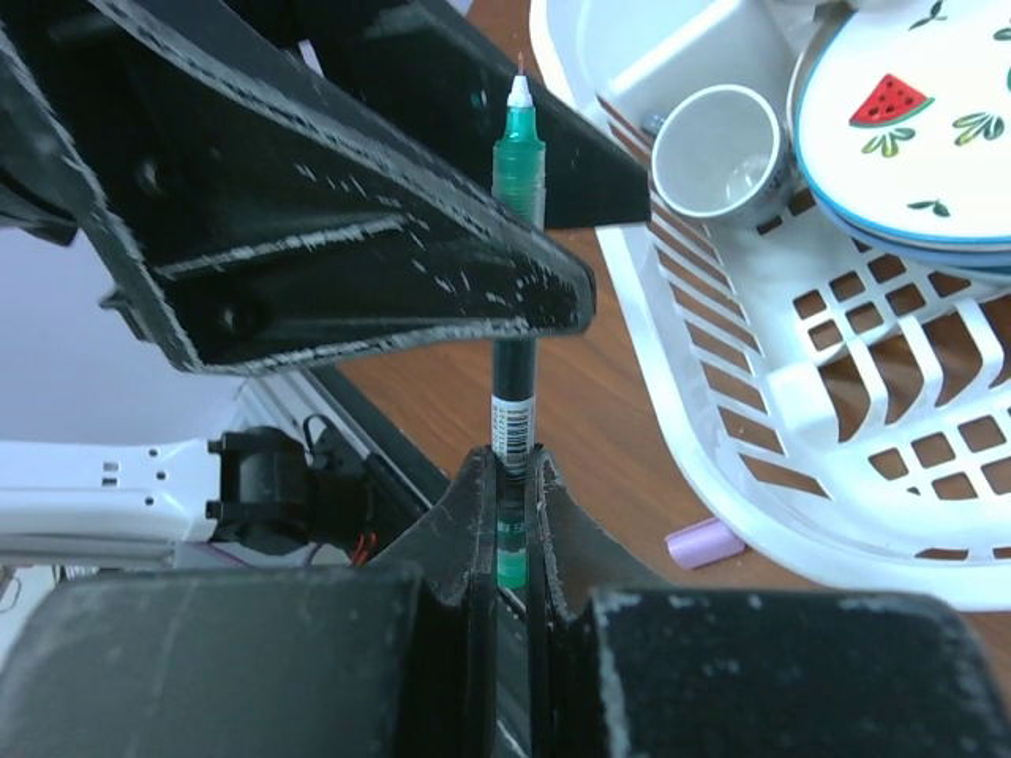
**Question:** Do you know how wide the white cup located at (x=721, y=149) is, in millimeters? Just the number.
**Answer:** 71

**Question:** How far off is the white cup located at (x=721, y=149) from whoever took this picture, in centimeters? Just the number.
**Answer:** 33.3

